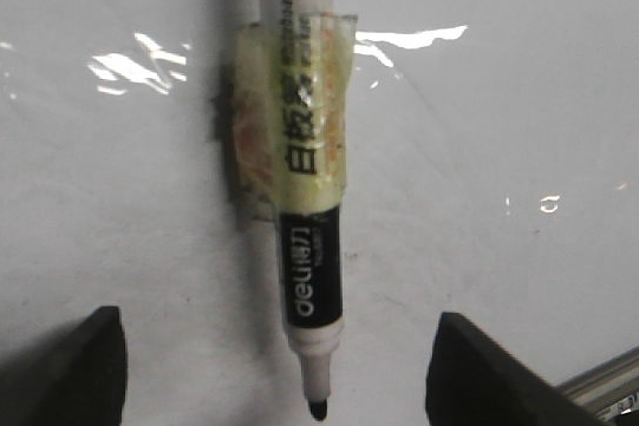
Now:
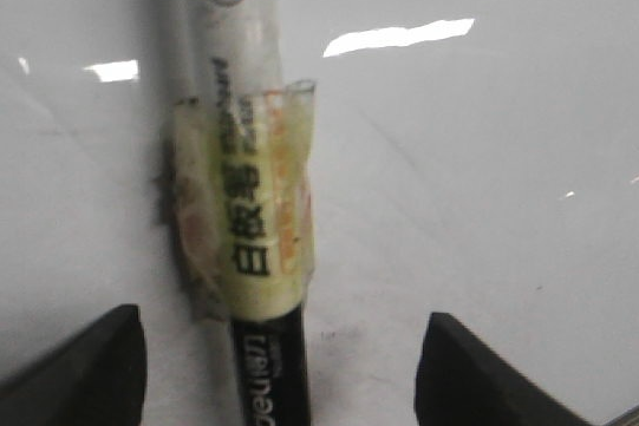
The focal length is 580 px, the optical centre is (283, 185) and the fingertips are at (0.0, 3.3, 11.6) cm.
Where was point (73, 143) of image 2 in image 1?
[147, 60]
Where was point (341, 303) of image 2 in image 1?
[364, 228]
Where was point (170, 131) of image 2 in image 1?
[231, 54]
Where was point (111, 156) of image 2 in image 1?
[178, 75]
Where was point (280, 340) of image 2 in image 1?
[321, 233]
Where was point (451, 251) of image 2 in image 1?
[460, 190]
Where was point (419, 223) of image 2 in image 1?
[433, 162]
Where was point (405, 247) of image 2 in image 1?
[420, 182]
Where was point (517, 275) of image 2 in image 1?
[516, 217]
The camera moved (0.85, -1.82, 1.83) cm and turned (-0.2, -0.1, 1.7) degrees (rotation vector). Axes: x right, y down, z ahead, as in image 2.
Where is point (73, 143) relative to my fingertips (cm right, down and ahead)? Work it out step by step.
Match in image 1: (147, 60)
Lens distortion: small
Corrected for the turn = (147, 60) rotated by (0.2, 0.1, -1.7) degrees = (144, 62)
Parallax in y = 62 - 143 = -81 px
Pixels from centre = 62 - 185 = -123 px
Depth = (focal length × move down - pixels from centre × move ahead) / parallax = (580 × (-1.82) - (-123) × 1.83) / (-81) = (-1055.6 - (-225.09)) / (-81) = -830.51 / (-81) = 10.3 cm
Right of the camera = (x - centre x) × depth / focal length = (73 - 283) × 10.3 / 580 = -3.7 cm
Down from the camera = (y - centre y) × depth / focal length = (143 - 185) × 10.3 / 580 = -0.7 cm
From the fingertips = (right, down, depth) - fingertips = (-3.7, -0.7, 10.3) - (0.0, 3.3, 11.6) = (-3.7, -4.0, -1.3) cm
Would the fingertips close on that exact spot? no
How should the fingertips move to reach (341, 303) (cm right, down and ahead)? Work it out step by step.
Match in image 1: (364, 228)
Lens distortion: small
Corrected for the turn = (364, 228) rotated by (0.2, 0.1, -1.7) degrees = (366, 224)
Parallax in y = 224 - 303 = -79 px
Pixels from centre = 224 - 185 = 39 px
Depth = (focal length × move down - pixels from centre × move ahead) / parallax = (580 × (-1.82) - 39 × 1.83) / (-79) = (-1055.6 - 71.37) / (-79) = -1126.97 / (-79) = 14.3 cm
Right of the camera = (x - centre x) × depth / focal length = (341 - 283) × 14.3 / 580 = 1.4 cm
Down from the camera = (y - centre y) × depth / focal length = (303 - 185) × 14.3 / 580 = 2.9 cm
From the fingertips = (right, down, depth) - fingertips = (1.4, 2.9, 14.3) - (0.0, 3.3, 11.6) = (1.4, -0.4, 2.7) cm
Would the fingertips close on that exact spot? no
